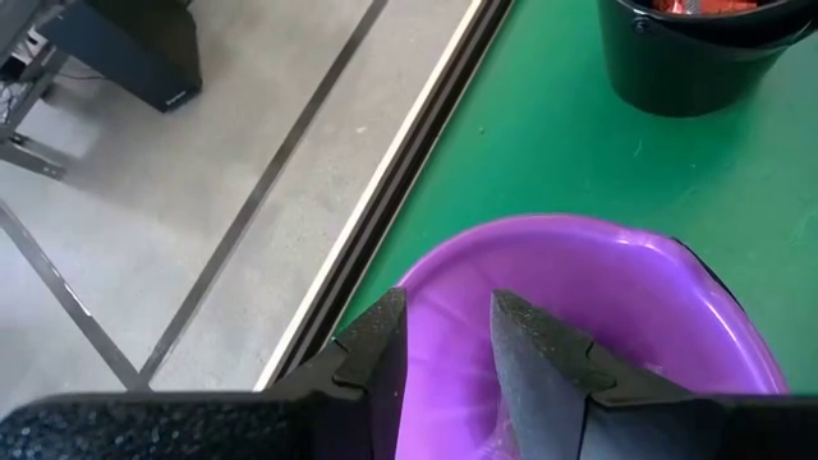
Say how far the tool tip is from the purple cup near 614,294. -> My estimate: 13.8 cm.
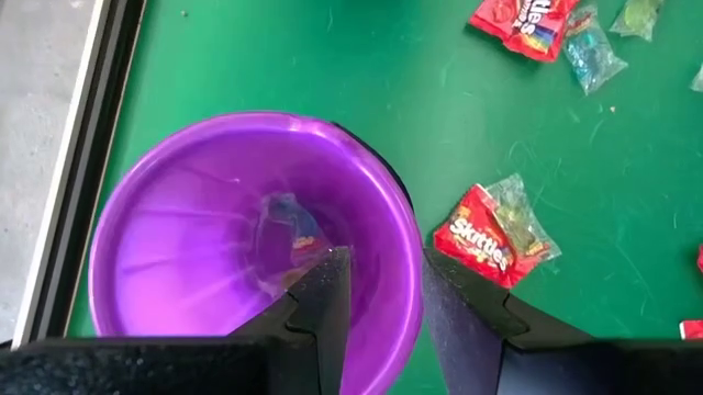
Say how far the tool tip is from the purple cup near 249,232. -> My estimate: 21.3 cm.
